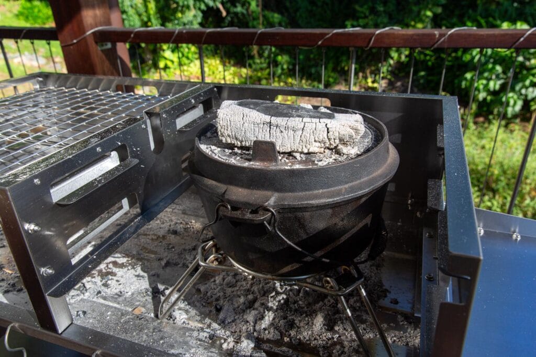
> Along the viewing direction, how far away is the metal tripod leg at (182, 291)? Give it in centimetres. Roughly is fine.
88 cm
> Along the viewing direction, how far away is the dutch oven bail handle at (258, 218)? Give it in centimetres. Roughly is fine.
69 cm
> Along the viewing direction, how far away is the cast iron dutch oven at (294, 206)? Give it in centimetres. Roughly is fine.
70 cm
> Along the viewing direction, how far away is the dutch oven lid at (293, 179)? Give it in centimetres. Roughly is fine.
70 cm
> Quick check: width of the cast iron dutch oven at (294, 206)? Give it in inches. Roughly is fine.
9 in
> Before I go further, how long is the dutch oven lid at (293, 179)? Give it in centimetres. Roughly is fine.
26 cm
